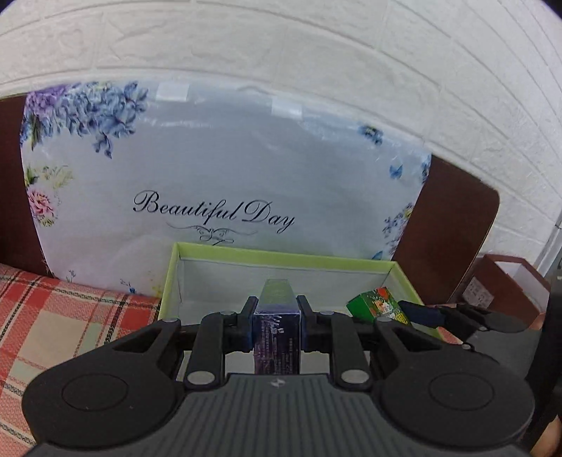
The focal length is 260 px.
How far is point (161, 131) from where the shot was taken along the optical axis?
21.0 centimetres

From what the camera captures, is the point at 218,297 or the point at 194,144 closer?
the point at 194,144

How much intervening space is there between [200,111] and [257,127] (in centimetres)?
5.5

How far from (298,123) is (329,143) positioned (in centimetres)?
3.8

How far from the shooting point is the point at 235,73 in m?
0.21

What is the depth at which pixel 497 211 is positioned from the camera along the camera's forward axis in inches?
13.23

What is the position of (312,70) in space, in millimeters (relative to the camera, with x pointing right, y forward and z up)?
(35, 221, 168)

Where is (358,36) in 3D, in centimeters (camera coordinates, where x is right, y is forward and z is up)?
(8.5, 20.2, 21.1)

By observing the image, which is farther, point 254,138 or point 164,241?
point 164,241

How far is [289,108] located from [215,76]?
0.08 metres

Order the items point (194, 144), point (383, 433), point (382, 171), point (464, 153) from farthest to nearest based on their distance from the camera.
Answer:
point (464, 153), point (382, 171), point (194, 144), point (383, 433)

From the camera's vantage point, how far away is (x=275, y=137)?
9.14 inches

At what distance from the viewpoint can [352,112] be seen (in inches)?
9.81

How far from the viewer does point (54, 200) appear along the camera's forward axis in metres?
0.21

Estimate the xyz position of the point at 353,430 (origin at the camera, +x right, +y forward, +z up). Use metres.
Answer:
(0.016, 0.041, -0.040)

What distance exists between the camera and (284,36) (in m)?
0.20

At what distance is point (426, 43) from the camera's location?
20.6 centimetres

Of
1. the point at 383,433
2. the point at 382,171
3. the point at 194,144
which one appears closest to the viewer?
the point at 383,433

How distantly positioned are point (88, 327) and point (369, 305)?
30.2cm

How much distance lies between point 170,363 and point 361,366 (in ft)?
0.20

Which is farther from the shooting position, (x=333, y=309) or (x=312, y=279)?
(x=333, y=309)

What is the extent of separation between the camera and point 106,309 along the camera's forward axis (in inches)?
10.34

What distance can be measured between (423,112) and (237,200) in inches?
9.76
